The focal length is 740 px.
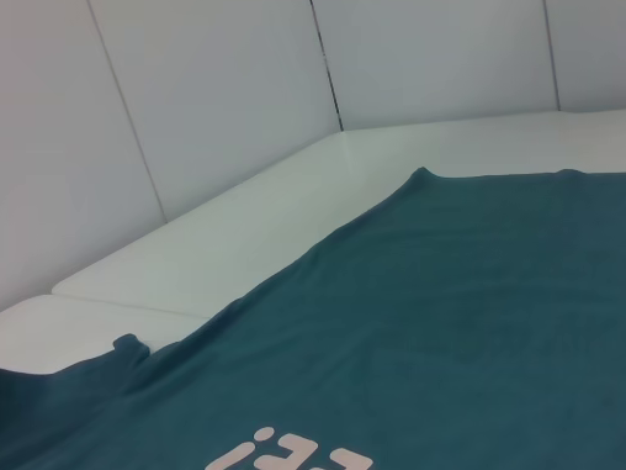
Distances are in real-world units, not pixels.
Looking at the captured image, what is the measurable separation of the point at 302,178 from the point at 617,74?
43.4cm

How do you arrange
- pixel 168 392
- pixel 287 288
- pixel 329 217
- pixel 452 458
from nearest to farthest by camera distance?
pixel 452 458 → pixel 168 392 → pixel 287 288 → pixel 329 217

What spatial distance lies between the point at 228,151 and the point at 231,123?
0.135ft

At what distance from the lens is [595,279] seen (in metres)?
0.56

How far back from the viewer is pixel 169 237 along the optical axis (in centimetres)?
98.5

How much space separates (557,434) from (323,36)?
93.1 centimetres

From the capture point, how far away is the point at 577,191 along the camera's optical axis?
73.8 centimetres

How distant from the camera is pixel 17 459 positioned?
0.54 m

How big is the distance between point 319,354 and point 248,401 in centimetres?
7.0

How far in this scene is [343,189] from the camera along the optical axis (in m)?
0.97

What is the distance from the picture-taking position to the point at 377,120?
1229 mm

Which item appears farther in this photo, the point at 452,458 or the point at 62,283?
the point at 62,283

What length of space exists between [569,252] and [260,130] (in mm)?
655

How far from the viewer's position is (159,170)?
3.465 ft

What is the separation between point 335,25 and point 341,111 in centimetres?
14.6

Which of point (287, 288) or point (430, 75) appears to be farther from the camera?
point (430, 75)

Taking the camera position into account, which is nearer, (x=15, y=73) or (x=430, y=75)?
(x=15, y=73)

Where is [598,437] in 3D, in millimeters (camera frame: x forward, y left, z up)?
(396, -150, -107)

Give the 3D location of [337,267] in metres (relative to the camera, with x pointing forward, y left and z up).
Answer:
(0.723, -0.023, -0.031)

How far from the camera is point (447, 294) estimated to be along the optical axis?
60.3 cm

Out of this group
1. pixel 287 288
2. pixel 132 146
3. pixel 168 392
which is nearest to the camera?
pixel 168 392

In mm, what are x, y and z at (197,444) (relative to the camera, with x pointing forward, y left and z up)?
(490, 76, -138)

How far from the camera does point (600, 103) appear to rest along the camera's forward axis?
0.97 meters
